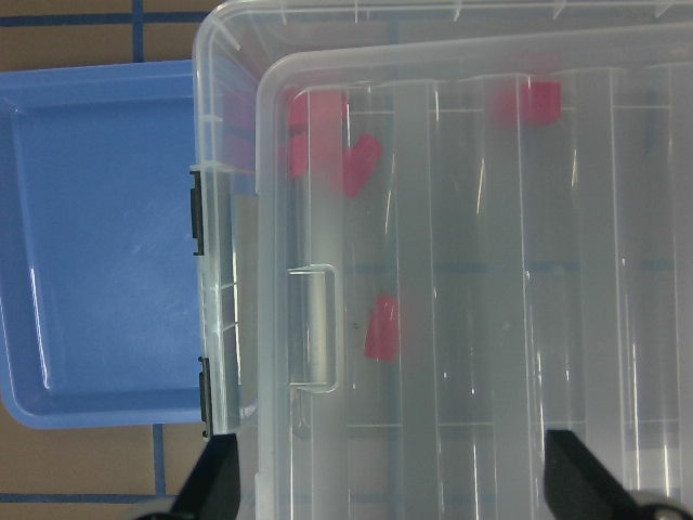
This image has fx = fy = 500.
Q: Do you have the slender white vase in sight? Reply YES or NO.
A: NO
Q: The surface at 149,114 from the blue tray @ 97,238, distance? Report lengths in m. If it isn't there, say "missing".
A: approximately 0.129 m
